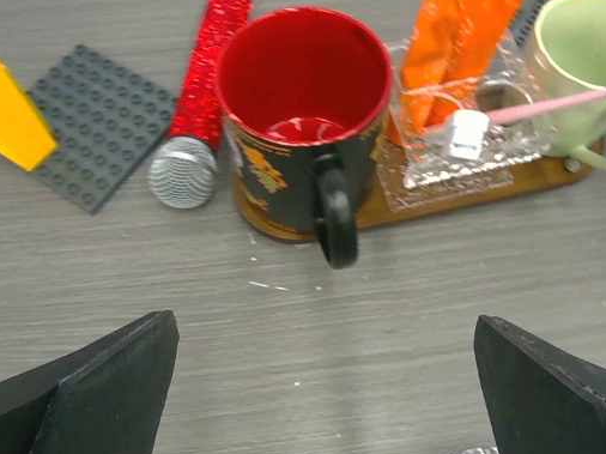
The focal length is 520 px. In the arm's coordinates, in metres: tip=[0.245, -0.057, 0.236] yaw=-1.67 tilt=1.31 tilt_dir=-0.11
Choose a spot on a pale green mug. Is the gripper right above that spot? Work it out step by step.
Pale green mug: pixel (595, 40)
Spot straight below the gripper: (320, 425)
Gap right in the image ≈ 0.204 m
Gap up in the image ≈ 0.263 m
Image right, in the arm's axes = (cos(yaw), sin(yaw)) = (cos(-1.67), sin(-1.67)) = (-0.099, -0.995)
Image up, in the arm's axes = (-sin(yaw), cos(yaw)) = (0.995, -0.099)
Move = gap right × image right + gap up × image up = 0.204 × (-0.099, -0.995) + 0.263 × (0.995, -0.099) = (0.241, -0.229) m
New position = tip + move = (0.245, -0.057) + (0.241, -0.229) = (0.486, -0.286) m
Length of the move = √(0.241² + (-0.229)²) = 0.332 m
Lined up (within 0.02 m)? 0.332 ≥ 0.02, so no
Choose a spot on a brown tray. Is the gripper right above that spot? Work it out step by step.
Brown tray: pixel (539, 175)
Spot straight below the gripper: (320, 425)
Gap right in the image ≈ 0.172 m
Gap up in the image ≈ 0.184 m
Image right, in the arm's axes = (cos(yaw), sin(yaw)) = (cos(-1.67), sin(-1.67)) = (-0.099, -0.995)
Image up, in the arm's axes = (-sin(yaw), cos(yaw)) = (0.995, -0.099)
Move = gap right × image right + gap up × image up = 0.172 × (-0.099, -0.995) + 0.184 × (0.995, -0.099) = (0.166, -0.189) m
New position = tip + move = (0.245, -0.057) + (0.166, -0.189) = (0.411, -0.246) m
Length of the move = √(0.166² + (-0.189)²) = 0.252 m
Lined up (within 0.02 m)? 0.252 ≥ 0.02, so no
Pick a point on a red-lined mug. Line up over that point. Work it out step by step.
Red-lined mug: pixel (305, 73)
Spot straight below the gripper: (320, 425)
Gap right in the image ≈ -0.012 m
Gap up in the image ≈ 0.223 m
Image right, in the arm's axes = (cos(yaw), sin(yaw)) = (cos(-1.67), sin(-1.67)) = (-0.099, -0.995)
Image up, in the arm's axes = (-sin(yaw), cos(yaw)) = (0.995, -0.099)
Move = gap right × image right + gap up × image up = -0.012 × (-0.099, -0.995) + 0.223 × (0.995, -0.099) = (0.223, -0.010) m
New position = tip + move = (0.245, -0.057) + (0.223, -0.010) = (0.468, -0.067) m
Length of the move = √(0.223² + (-0.010)²) = 0.223 m
Lined up before moving (within 0.02 m)? 0.223 ≥ 0.02, so no
